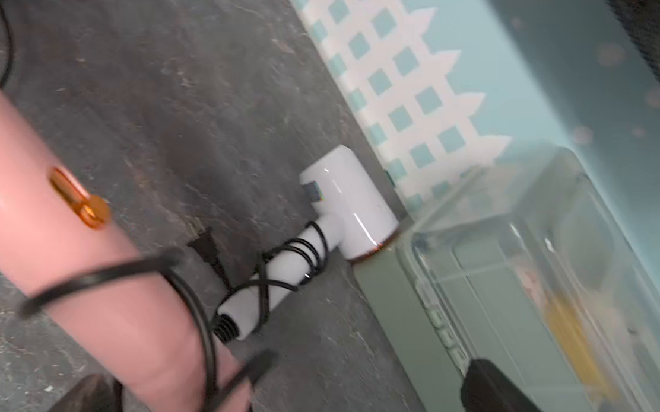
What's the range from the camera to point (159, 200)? Around 375 mm.
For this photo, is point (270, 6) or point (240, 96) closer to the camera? Point (240, 96).
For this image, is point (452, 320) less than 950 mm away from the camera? Yes.
